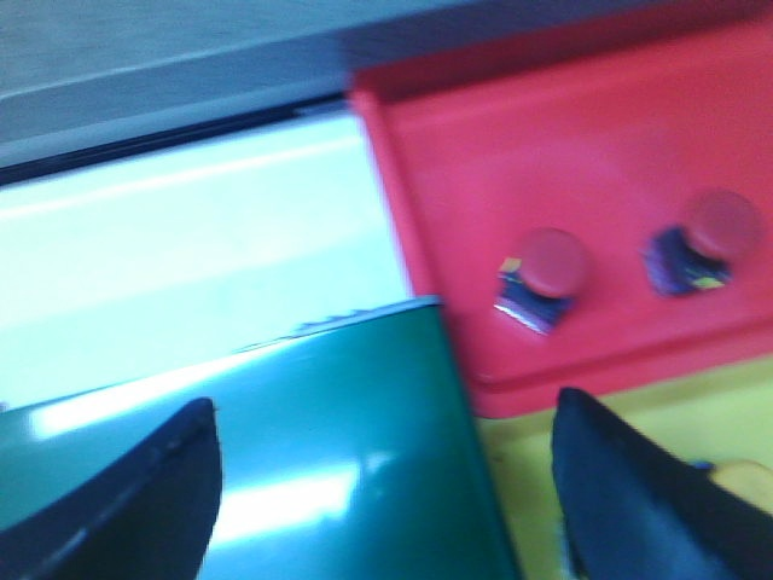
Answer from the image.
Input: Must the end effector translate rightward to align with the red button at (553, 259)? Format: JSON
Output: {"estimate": true}
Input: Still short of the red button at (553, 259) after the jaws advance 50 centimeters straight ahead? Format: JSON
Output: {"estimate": false}
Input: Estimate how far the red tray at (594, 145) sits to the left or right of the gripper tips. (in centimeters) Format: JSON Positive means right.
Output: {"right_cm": 14.2}
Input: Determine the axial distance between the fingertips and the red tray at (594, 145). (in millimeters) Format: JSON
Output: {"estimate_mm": 324}
